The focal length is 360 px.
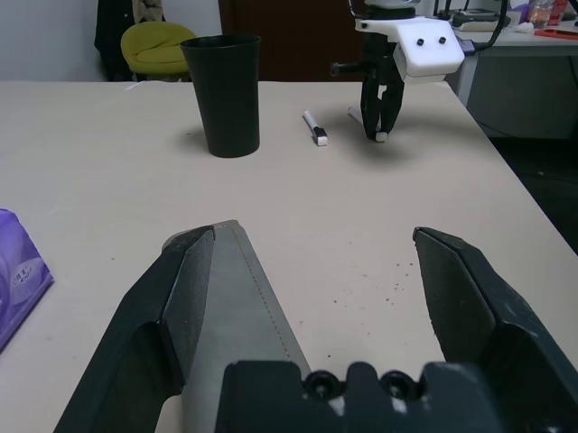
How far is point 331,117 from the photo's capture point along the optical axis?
495mm

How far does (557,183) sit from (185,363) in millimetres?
2118

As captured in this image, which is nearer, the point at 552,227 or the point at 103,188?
the point at 552,227

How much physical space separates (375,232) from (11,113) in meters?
0.641

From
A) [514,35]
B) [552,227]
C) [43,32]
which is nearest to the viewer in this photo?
[552,227]

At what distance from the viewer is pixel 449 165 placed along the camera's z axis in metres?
0.361

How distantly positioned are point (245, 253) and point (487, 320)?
16.4 centimetres

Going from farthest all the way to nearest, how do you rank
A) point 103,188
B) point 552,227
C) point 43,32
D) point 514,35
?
point 43,32 → point 514,35 → point 103,188 → point 552,227

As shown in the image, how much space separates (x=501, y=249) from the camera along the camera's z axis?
25.1 cm

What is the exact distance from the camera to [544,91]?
5.973 feet

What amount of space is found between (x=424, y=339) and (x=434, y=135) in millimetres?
303

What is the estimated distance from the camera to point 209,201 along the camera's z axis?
32.5cm

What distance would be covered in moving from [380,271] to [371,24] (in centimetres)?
23.2

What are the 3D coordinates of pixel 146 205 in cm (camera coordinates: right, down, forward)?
(-13.3, -0.9, 32.4)

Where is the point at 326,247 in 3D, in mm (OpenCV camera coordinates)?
(26, 24, 263)

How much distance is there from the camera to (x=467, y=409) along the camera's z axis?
5.6 centimetres

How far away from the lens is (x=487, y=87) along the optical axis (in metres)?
1.855

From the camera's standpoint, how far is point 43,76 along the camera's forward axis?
1.715 meters

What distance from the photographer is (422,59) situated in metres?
0.290

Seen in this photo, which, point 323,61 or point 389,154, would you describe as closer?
point 389,154

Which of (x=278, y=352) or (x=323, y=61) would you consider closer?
(x=278, y=352)

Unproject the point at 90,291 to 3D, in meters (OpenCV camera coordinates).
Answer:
(-0.135, 0.052, 0.236)

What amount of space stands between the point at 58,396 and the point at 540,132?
93.75 inches
